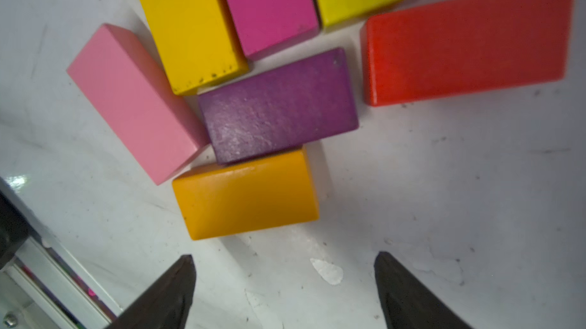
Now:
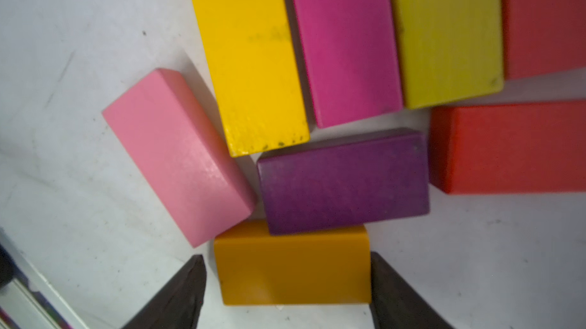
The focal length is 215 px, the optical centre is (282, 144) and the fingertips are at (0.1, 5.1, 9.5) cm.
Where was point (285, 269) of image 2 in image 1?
[238, 197]
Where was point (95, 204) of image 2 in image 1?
[81, 160]
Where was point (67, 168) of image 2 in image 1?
[55, 130]
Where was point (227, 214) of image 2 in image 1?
[180, 152]
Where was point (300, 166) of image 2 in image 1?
[235, 95]
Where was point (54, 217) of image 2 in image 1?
[51, 176]
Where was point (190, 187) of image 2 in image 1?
[147, 130]
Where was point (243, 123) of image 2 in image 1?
[179, 60]
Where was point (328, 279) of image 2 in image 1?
[278, 201]
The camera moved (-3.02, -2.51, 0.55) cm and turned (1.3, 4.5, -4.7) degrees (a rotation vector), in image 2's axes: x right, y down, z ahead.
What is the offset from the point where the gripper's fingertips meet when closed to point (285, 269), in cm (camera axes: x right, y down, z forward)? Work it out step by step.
In image 1: (238, 197)
Lens distortion: small
Corrected for the turn = (238, 197) rotated by (-1.3, -4.5, 4.7) degrees = (215, 199)
Shift in x = 215 − 285 = -70 px
Pixels from centre = 215 − 282 = -67 px
Depth = (focal length × move right − pixels from centre × move ahead) ÷ shift = (215 × (-3.02) − (-67) × 0.55) ÷ (-70) = (-649.3 − (-36.85)) ÷ (-70) = -612.45 ÷ (-70) = 8.7 cm
Right of the camera ≈ 0.1 cm
Down from the camera ≈ 4.8 cm
Offset = (right, down, depth) − fingertips = (0.1, 4.8, 8.7) − (0.1, 5.1, 9.5) = (0.0, -0.3, -0.8) cm
Would the fingertips close on that exact spot? yes
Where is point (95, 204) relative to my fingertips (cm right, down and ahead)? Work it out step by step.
In image 1: (81, 160)
Lens distortion: small
Corrected for the turn = (81, 160) rotated by (-1.3, -4.5, 4.7) degrees = (46, 148)
Shift in y = 148 − 204 = -56 px
Pixels from centre = 148 − 144 = 4 px
Depth = (focal length × move down − pixels from centre × move ahead) ÷ shift = (215 × (-2.51) − 4 × 0.55) ÷ (-56) = (-539.65 − 2.2) ÷ (-56) = -541.85 ÷ (-56) = 9.7 cm
Right of the camera = (x − centre x) × depth ÷ focal length = (95 − 282) × 9.7 ÷ 215 = -8.4 cm
Down from the camera = (y − centre y) × depth ÷ focal length = (204 − 144) × 9.7 ÷ 215 = 2.7 cm
Offset = (right, down, depth) − fingertips = (-8.4, 2.7, 9.7) − (0.1, 5.1, 9.5) = (-8.5, -2.4, 0.2) cm
Would the fingertips close on that exact spot? no
